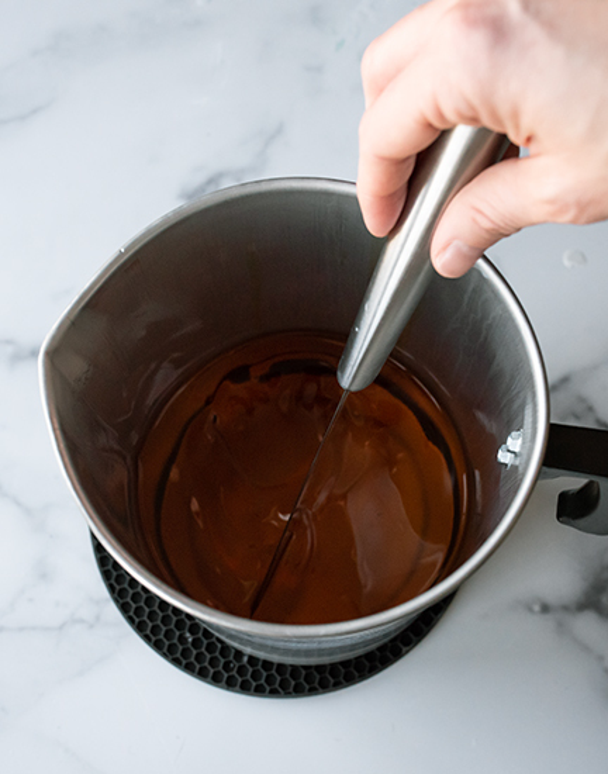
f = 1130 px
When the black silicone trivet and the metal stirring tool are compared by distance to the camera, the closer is the metal stirring tool.
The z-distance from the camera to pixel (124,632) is 519 millimetres.
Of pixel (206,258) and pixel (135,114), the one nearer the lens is pixel (206,258).
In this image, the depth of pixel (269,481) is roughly 556 millimetres.
